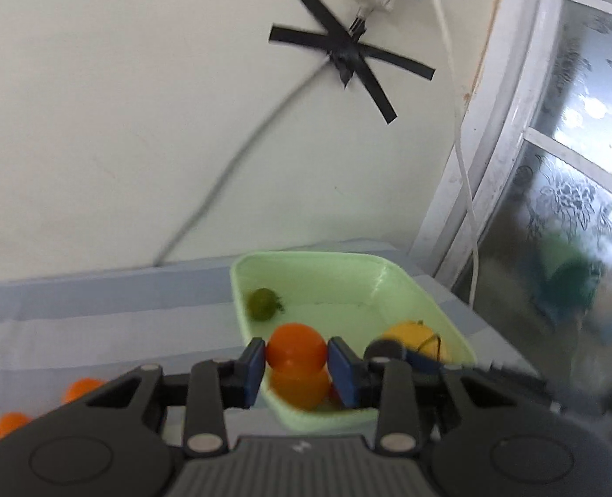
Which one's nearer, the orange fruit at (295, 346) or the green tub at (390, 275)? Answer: The orange fruit
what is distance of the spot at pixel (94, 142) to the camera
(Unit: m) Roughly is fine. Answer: Approximately 0.23 m
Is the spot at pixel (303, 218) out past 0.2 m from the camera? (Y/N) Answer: Y
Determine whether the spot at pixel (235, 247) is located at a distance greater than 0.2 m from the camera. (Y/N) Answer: Y
